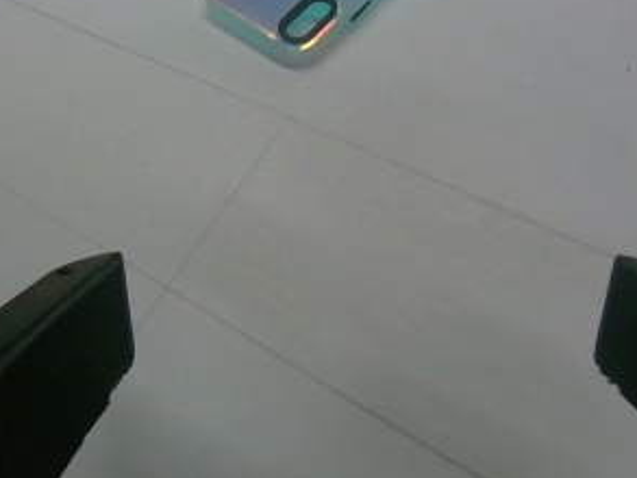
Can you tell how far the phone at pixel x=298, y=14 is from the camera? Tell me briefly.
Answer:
22.8 cm.
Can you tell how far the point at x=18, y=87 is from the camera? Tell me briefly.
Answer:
24.4 cm.
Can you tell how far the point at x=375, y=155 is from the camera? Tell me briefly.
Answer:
20.4 cm.
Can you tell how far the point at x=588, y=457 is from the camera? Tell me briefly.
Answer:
15.0 cm.
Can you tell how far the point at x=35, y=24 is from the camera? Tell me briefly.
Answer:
26.3 cm.
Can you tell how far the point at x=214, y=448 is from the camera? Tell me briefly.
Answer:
16.4 cm.
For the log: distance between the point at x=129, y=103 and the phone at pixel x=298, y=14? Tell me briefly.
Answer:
~9.3 cm
